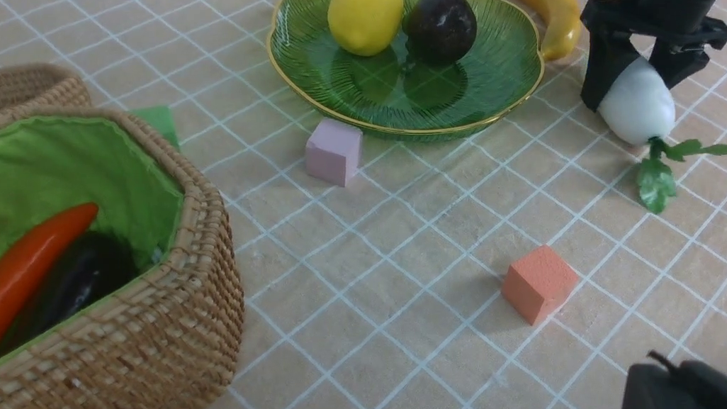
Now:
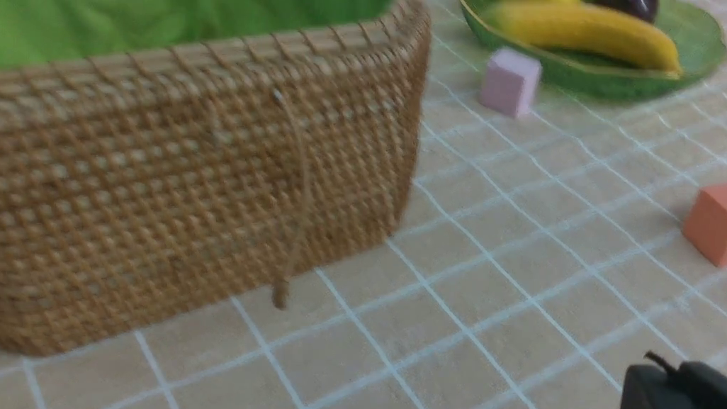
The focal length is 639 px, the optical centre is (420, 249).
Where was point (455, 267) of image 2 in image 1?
[299, 394]
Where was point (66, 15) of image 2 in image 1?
out of view
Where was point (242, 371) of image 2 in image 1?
out of view
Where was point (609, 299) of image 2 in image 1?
[438, 393]
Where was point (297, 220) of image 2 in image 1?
out of view
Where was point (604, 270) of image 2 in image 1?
[433, 359]
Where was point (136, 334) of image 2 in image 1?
out of view
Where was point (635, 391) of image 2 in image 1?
on the gripper
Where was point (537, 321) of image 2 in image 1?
out of view
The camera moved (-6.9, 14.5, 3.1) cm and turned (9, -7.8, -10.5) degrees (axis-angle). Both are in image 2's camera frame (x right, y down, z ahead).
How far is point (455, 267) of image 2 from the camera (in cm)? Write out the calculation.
Match in image 1: (299, 394)
Lens distortion: small
Corrected for the turn = (299, 394) rotated by (-9, 7.8, 10.5) degrees = (349, 482)
Parallax in y = 482 - 267 = 215 px
Pixels from centre = 482 - 249 = 233 px
Depth = (focal length * move down - pixels from centre * move ahead) / parallax = (639 * 14.5 - 233 * 3.1) / 215 = (9265.5 - 722.3) / 215 = 8543.2 / 215 = 39.7 cm
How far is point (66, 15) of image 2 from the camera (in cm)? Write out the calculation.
Match in image 1: out of view, so can't triangulate
Depth by eye: about 34.2 cm
